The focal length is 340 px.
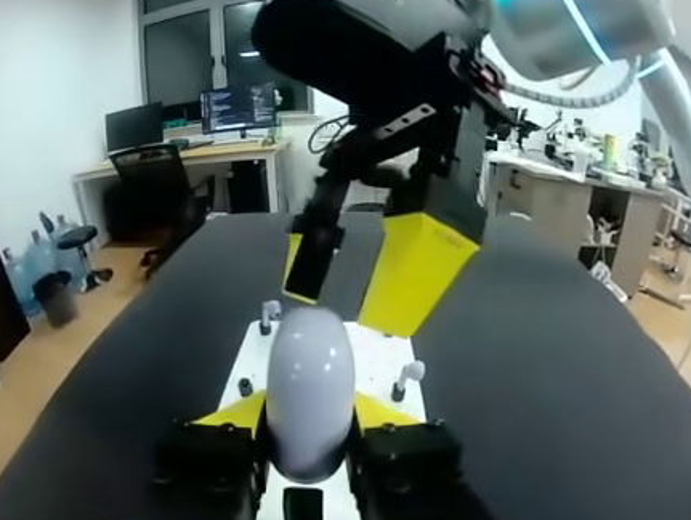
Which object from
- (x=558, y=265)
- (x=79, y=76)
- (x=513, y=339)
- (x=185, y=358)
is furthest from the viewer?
(x=79, y=76)

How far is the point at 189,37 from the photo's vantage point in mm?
2334

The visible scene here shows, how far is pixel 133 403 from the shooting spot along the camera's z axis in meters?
0.228

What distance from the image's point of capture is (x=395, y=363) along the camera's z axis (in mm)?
283

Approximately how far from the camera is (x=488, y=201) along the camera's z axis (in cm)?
183.2

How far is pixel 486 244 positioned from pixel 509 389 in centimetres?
32.3

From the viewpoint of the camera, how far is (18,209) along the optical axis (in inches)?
55.35

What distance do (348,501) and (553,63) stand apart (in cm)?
35.0

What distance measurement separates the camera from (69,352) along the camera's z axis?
1230mm

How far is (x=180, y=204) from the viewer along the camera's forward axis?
5.659 feet

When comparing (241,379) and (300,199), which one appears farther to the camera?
(300,199)

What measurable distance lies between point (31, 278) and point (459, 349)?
2286 millimetres

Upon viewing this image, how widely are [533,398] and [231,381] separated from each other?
0.258 meters

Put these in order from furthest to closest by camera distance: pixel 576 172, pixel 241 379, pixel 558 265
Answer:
pixel 576 172 > pixel 558 265 > pixel 241 379

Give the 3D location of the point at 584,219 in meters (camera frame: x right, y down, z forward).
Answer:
(1.180, -0.201, 1.344)

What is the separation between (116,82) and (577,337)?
3465mm

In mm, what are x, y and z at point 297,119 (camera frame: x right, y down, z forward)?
(-360, -1113, 2492)

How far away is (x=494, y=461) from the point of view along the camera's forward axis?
190mm

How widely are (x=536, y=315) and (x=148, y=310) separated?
0.465 metres

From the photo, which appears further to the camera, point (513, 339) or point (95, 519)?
point (513, 339)

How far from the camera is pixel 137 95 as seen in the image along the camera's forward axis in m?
2.488

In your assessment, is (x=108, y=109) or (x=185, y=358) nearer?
(x=185, y=358)

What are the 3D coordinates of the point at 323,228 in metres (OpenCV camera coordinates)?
(-0.013, -0.018, 0.194)
